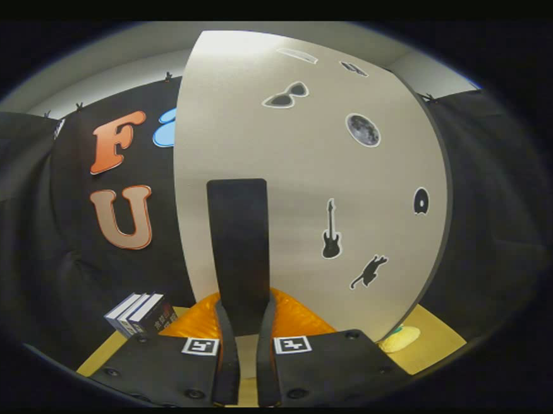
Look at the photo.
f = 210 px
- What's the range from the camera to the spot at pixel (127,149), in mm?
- The spot at pixel (127,149) lies at roughly 705 mm from the camera.
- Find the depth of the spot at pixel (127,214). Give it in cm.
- From the viewpoint of this photo, the spot at pixel (127,214) is 73.3 cm away.
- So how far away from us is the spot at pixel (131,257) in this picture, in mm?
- The estimated depth of the spot at pixel (131,257) from the camera is 753 mm.
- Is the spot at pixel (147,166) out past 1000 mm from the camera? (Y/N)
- N
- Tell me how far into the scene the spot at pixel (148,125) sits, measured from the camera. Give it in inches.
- The spot at pixel (148,125) appears at a camera distance of 27.7 in.
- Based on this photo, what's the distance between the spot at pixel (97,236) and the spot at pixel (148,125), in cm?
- The Euclidean distance from the spot at pixel (97,236) to the spot at pixel (148,125) measures 66.8 cm.
